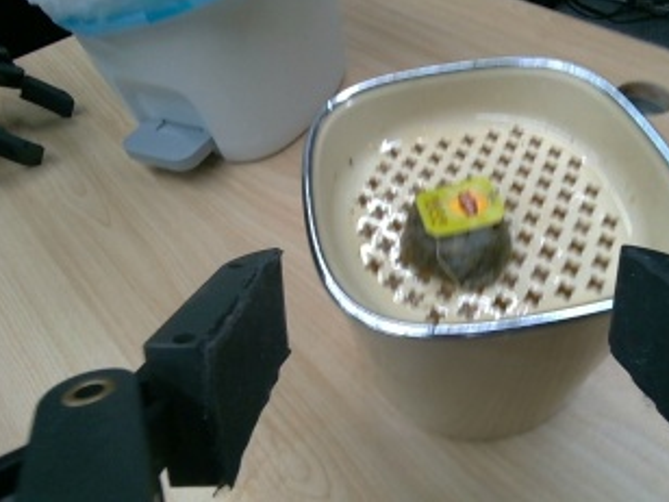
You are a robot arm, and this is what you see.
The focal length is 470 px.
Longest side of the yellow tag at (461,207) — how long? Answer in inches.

1.2

